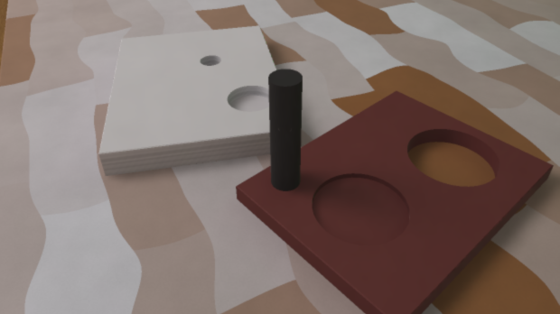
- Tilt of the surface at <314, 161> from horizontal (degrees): 0
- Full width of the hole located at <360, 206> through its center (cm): 5.0
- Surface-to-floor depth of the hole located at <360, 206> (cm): 0.3
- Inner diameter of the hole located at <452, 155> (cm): 5.1
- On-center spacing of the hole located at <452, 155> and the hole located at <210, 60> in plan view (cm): 18.6
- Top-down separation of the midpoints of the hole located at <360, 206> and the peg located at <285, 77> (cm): 4.3
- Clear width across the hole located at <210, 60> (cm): 1.7
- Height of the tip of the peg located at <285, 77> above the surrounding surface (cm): 6.6
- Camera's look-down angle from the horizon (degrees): 41
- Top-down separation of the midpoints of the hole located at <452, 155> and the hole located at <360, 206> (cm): 7.1
